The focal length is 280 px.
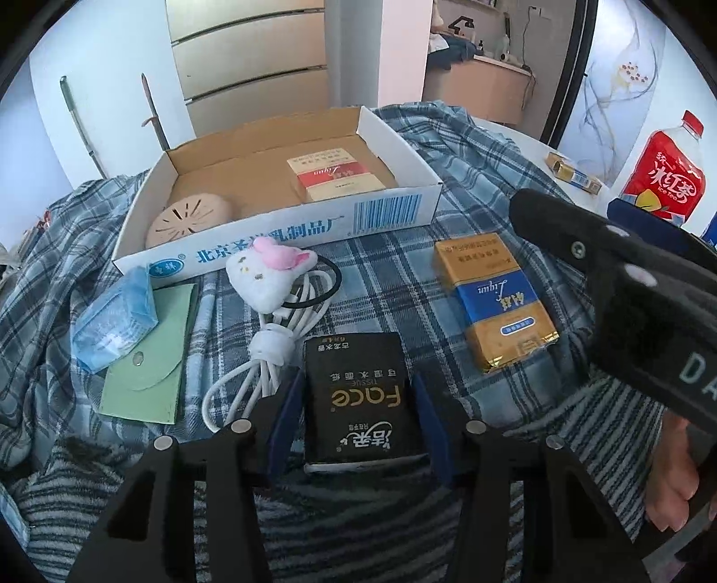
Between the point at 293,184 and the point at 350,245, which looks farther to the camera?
the point at 293,184

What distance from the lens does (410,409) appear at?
0.11 metres

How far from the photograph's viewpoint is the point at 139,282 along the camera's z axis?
0.428ft

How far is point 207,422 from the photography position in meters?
0.11

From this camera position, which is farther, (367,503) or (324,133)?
(324,133)

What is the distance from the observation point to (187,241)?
14.5 centimetres

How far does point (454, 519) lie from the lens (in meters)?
0.08

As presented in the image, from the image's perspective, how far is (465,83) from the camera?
3.226ft

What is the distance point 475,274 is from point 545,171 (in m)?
0.30

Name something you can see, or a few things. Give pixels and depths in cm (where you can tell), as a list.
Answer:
- blue plaid shirt (471, 180): 23.9 cm
- coiled white cable (265, 354)
- pink bow (277, 255): 14.0 cm
- white printed wall (386, 211): 18.1 cm
- green snap pouch (148, 363): 12.9 cm
- blue tissue packet (117, 319)

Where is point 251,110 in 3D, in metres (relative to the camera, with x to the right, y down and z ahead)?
(-0.387, -0.690, 0.761)

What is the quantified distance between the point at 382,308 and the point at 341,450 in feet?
0.30

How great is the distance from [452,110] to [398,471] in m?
0.46

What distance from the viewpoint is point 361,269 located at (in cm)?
18.3

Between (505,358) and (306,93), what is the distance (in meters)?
1.07

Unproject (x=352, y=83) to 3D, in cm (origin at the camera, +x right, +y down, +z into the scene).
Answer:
(-3.4, -114.1, 110.2)

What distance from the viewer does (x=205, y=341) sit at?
0.15 meters

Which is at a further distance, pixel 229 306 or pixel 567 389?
pixel 229 306
